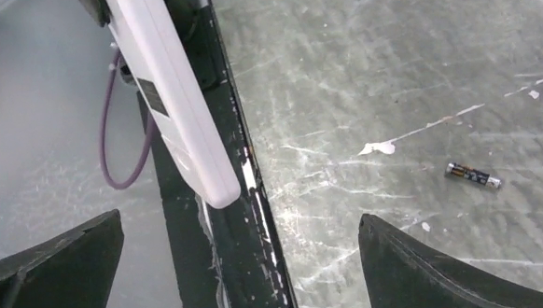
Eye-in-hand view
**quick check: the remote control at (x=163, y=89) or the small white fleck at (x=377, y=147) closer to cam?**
remote control

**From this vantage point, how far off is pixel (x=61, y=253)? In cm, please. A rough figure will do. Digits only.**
10

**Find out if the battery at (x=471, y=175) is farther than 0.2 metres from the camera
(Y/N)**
Y

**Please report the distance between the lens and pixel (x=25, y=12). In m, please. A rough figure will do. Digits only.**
0.68

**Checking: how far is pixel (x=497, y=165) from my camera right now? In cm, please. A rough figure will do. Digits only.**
35

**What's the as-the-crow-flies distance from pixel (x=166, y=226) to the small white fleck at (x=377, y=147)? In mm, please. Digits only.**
246

